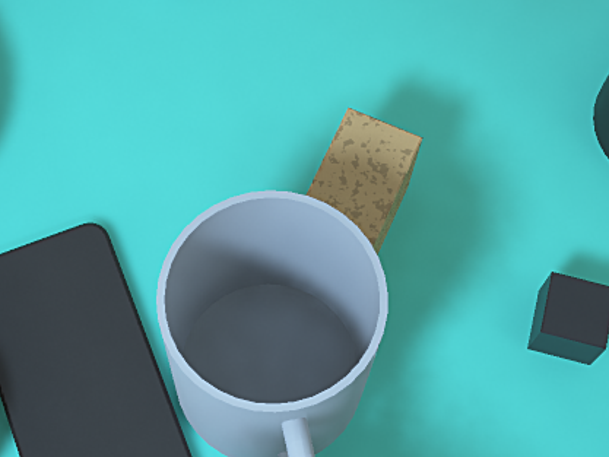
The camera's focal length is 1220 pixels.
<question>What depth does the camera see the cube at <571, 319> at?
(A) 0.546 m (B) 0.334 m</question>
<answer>A</answer>
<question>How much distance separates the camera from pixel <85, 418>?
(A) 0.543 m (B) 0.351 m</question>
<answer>A</answer>
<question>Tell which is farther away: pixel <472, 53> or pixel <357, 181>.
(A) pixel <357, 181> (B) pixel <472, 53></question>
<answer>B</answer>
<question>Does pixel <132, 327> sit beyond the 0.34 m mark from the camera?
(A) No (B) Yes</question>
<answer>B</answer>
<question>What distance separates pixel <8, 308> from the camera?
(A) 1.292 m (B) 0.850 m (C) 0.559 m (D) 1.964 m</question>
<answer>C</answer>
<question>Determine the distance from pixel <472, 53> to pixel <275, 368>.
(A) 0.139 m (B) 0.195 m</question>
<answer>B</answer>
